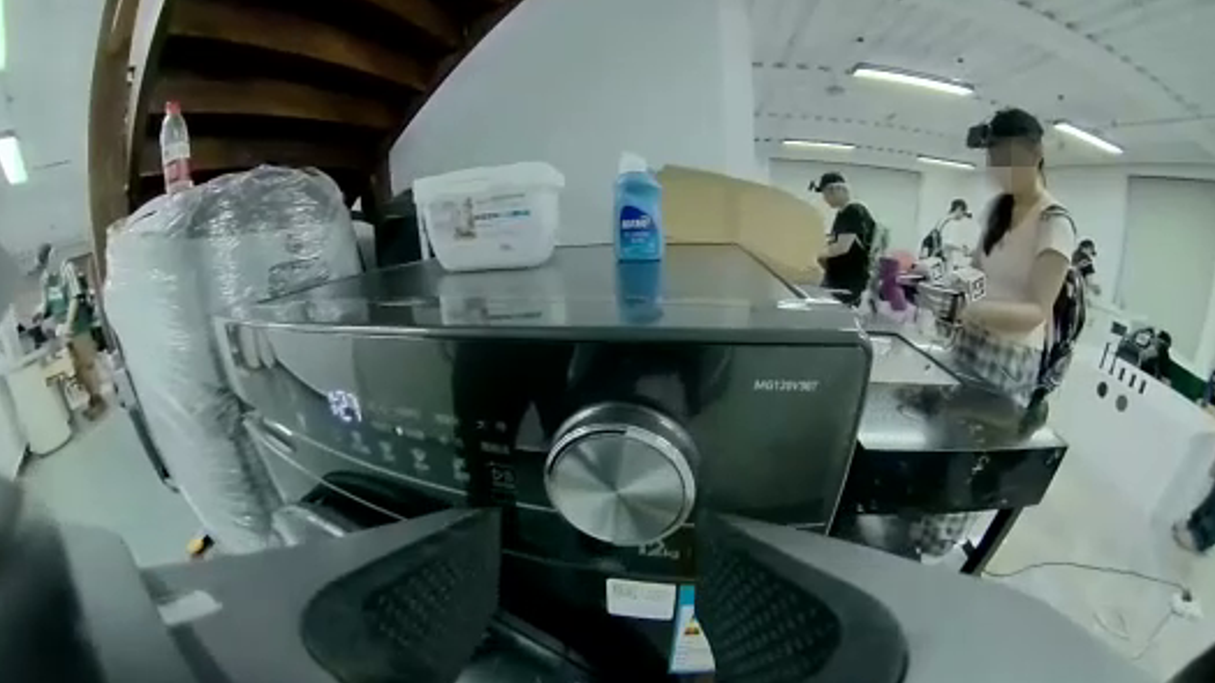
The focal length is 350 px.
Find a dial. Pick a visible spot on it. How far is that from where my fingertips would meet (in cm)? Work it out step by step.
Where the fingertips would meet: pixel (581, 512), depth ≈ 10.7 cm
Dial: pixel (621, 471), depth ≈ 13.3 cm
Forward = object depth − fingertip depth = 13.3 − 10.7 = 2.6 cm
Right of the fingertips ≈ 1.4 cm
Down from the fingertips ≈ -0.4 cm
Straight-line distance = √(forward² + right² + down²) = √(2.6² + 1.4² + (-0.4)²) = 3.0 cm
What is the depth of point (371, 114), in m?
1.325
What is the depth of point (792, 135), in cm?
418.5
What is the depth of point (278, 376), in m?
0.214
